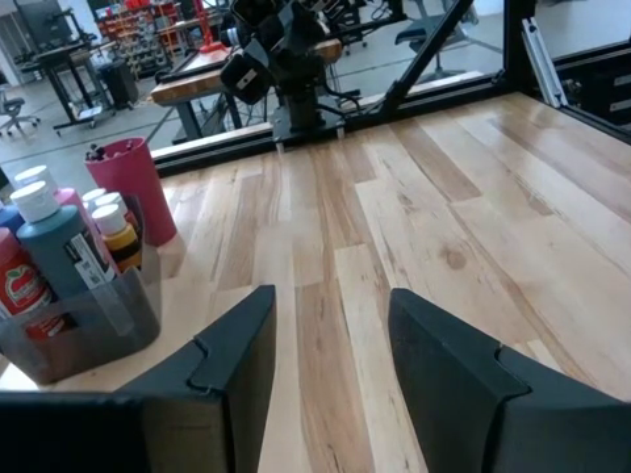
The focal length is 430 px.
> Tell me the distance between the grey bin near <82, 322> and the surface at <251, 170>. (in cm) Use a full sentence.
The direct distance between the grey bin near <82, 322> and the surface at <251, 170> works out to 41.7 centimeters.
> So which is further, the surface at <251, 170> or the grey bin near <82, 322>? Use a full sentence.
Out of the surface at <251, 170> and the grey bin near <82, 322>, the one further from the camera is the surface at <251, 170>.
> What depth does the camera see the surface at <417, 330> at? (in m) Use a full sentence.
The camera is separated from the surface at <417, 330> by 0.086 meters.
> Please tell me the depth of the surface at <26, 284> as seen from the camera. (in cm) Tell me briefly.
The surface at <26, 284> sits 33.2 centimeters from the camera.
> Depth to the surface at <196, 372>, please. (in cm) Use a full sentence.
In this image, the depth of the surface at <196, 372> is roughly 6.3 centimeters.
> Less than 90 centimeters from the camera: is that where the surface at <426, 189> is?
Yes.
